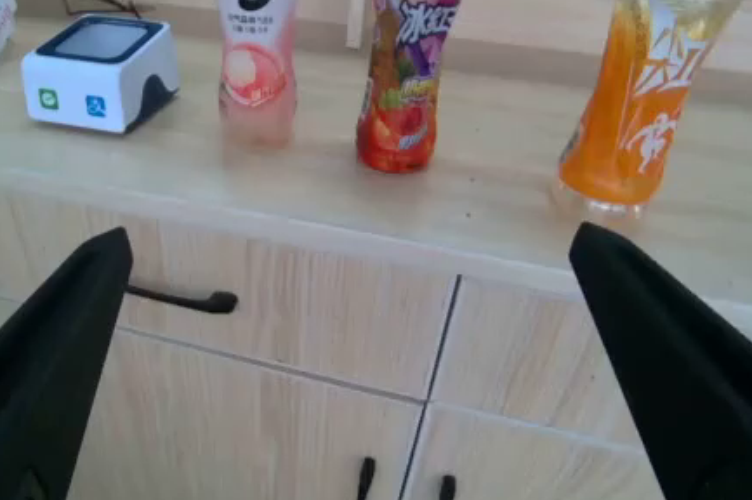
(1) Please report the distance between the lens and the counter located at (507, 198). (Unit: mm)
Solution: The depth is 438 millimeters.
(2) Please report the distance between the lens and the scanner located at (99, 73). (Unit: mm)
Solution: The depth is 466 millimeters.
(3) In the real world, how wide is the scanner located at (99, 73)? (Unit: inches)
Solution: Approximately 5.4 inches.
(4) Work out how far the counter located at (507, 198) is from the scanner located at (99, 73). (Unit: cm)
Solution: That's roughly 34.1 centimeters.
